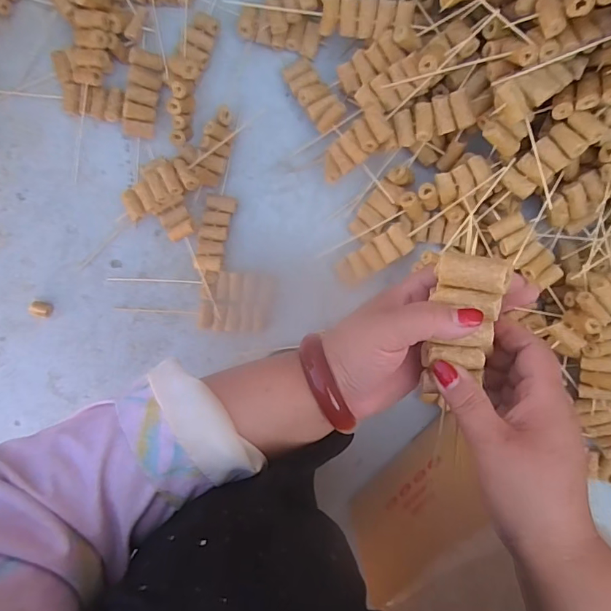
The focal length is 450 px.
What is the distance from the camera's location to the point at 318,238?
1.953 ft

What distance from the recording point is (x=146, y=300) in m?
0.60

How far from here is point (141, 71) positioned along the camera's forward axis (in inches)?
21.49

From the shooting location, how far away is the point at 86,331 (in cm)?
60.7

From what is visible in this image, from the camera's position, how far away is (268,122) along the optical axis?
1.910ft

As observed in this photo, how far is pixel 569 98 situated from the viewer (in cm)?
46.9

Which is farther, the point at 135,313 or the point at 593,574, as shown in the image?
the point at 135,313

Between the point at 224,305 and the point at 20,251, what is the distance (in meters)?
0.29

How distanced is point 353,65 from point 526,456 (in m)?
0.45

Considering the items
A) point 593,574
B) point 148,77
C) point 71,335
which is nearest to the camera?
point 593,574

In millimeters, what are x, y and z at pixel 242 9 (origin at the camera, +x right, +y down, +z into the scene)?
(-75, -347, 539)

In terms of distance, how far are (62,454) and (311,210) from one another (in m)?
0.43

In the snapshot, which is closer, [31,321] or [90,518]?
[90,518]

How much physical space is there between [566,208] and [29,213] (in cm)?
66.1

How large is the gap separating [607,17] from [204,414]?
1.657ft

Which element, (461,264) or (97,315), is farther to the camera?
(97,315)

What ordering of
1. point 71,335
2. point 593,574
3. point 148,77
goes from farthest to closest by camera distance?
1. point 71,335
2. point 148,77
3. point 593,574

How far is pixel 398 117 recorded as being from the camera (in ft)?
1.69

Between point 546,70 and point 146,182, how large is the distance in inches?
17.22

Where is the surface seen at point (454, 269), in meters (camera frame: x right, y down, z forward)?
(0.085, -0.020, 0.264)

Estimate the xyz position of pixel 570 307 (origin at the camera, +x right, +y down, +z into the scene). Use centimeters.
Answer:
(30.7, 0.3, 53.9)

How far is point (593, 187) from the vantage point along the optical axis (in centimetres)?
50.0

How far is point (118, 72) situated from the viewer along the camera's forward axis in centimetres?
56.7
